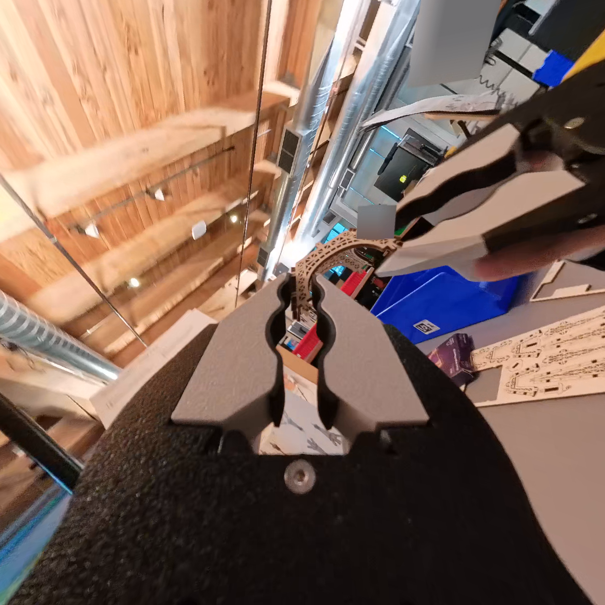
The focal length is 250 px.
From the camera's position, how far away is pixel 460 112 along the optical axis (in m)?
0.803

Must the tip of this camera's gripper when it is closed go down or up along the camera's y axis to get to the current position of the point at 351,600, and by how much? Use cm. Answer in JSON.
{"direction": "down", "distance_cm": 5.8}

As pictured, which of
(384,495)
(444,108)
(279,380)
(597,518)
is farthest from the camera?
(444,108)

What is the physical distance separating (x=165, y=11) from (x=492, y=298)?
3.295m

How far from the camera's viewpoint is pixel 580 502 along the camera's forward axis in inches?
6.24

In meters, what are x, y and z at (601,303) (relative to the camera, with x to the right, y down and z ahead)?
(0.276, 0.001, 0.234)

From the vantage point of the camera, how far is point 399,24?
14.220 feet

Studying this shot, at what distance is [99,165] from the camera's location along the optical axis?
222.9cm

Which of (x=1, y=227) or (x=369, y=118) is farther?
(x=1, y=227)

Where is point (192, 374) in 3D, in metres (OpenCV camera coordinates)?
(-0.033, 0.022, 0.076)

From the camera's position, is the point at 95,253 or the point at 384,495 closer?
the point at 384,495

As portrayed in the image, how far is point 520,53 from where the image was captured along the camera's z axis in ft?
11.808

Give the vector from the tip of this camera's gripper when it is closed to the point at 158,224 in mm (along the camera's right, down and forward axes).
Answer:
(-1996, -1072, 3370)

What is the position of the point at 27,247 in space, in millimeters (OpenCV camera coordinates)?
(-2584, -520, 2386)

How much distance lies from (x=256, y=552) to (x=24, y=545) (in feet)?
23.184

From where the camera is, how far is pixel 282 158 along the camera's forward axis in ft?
12.903

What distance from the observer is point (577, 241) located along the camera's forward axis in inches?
5.20

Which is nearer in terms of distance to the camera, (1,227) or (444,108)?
(444,108)

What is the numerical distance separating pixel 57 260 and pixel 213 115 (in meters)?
2.351

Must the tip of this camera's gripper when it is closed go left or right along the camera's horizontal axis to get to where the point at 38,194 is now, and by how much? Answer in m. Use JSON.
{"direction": "left", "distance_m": 2.035}

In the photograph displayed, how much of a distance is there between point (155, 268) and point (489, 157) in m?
4.696

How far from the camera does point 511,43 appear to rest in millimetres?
3520

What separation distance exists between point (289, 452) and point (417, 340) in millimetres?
320

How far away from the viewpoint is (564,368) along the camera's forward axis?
22.1cm

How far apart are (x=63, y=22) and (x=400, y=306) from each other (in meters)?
2.864

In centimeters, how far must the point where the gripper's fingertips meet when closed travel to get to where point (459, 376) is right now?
27.3

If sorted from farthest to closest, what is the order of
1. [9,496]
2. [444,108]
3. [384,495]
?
1. [9,496]
2. [444,108]
3. [384,495]
